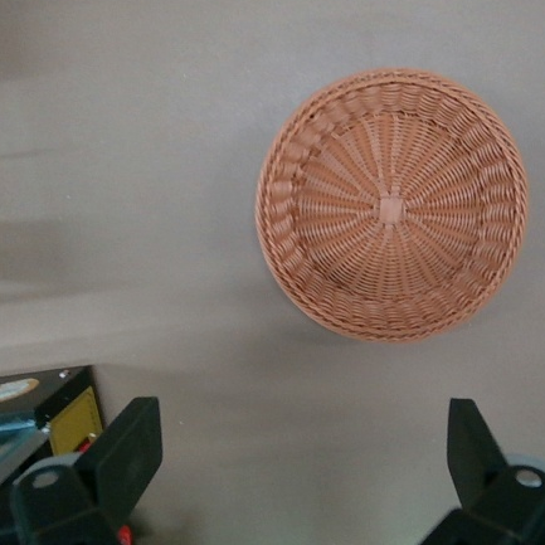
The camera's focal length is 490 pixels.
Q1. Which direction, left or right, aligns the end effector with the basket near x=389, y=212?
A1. Right

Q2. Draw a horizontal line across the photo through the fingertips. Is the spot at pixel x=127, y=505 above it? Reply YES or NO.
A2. NO

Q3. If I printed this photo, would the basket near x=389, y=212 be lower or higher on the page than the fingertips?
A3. Higher

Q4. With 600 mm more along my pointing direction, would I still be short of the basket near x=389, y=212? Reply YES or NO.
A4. NO

